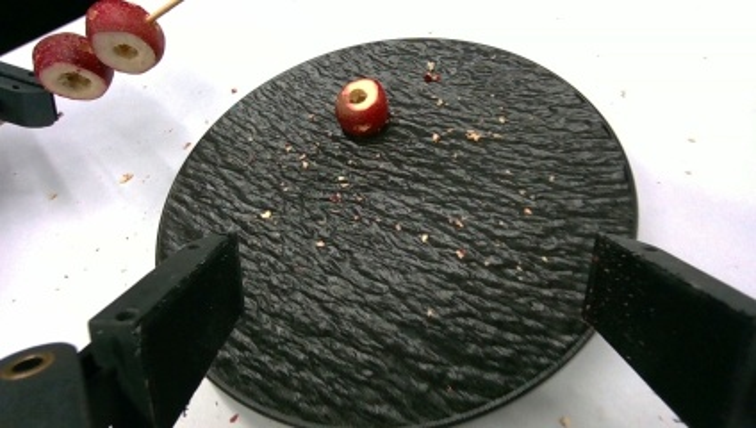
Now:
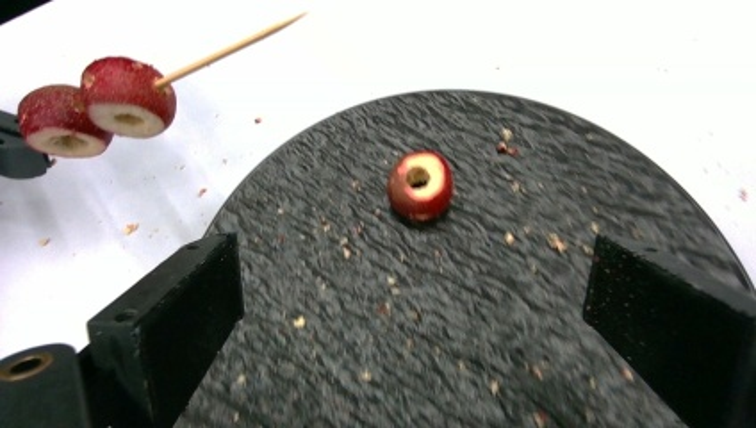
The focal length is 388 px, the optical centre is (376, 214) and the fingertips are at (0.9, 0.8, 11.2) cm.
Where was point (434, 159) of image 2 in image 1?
[370, 81]
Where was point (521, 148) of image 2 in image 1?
[443, 75]
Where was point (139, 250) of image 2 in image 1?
[134, 194]
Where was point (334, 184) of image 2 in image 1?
[294, 118]
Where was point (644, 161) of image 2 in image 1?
[536, 67]
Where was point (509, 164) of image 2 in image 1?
[433, 88]
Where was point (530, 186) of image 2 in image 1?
[450, 100]
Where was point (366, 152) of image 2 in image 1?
[320, 93]
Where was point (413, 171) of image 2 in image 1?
[354, 92]
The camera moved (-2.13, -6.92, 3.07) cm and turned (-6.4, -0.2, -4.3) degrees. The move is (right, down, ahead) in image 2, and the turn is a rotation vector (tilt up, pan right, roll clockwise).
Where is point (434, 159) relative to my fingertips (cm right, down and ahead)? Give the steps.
Match in image 1: (370, 81)
Lens distortion: small
Without the rotation = (370, 81) rotated by (6.4, 0.2, 4.3) degrees = (383, 30)
Parallax in y = 30 - 159 = -129 px
Pixels from centre = 30 - 214 = -184 px
Depth = (focal length · move down - pixels from centre · move ahead) / parallax = (388 · (-6.92) - (-184) · 3.07) / (-129) = (-2684.96 - (-564.88)) / (-129) = -2120.08 / (-129) = 16.4 cm
Right of the camera = (x - centre x) · depth / focal length = (434 - 376) · 16.4 / 388 = 2.5 cm
Down from the camera = (y - centre y) · depth / focal length = (159 - 214) · 16.4 / 388 = -2.3 cm
From the fingertips = (right, down, depth) - fingertips = (2.5, -2.3, 16.4) - (0.9, 0.8, 11.2) = (1.6, -3.1, 5.2) cm
Between the fingers? no
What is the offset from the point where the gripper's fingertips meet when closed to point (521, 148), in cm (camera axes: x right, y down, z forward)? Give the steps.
Match in image 1: (443, 75)
Lens distortion: small
Without the rotation = (443, 75) rotated by (6.4, 0.2, 4.3) degrees = (460, 30)
Parallax in y = 30 - 148 = -118 px
Pixels from centre = 30 - 214 = -184 px
Depth = (focal length · move down - pixels from centre · move ahead) / parallax = (388 · (-6.92) - (-184) · 3.07) / (-118) = (-2684.96 - (-564.88)) / (-118) = -2120.08 / (-118) = 18.0 cm
Right of the camera = (x - centre x) · depth / focal length = (521 - 376) · 18.0 / 388 = 6.7 cm
Down from the camera = (y - centre y) · depth / focal length = (148 - 214) · 18.0 / 388 = -3.1 cm
From the fingertips = (right, down, depth) - fingertips = (6.7, -3.1, 18.0) - (0.9, 0.8, 11.2) = (5.8, -3.9, 6.8) cm
Between the fingers? no
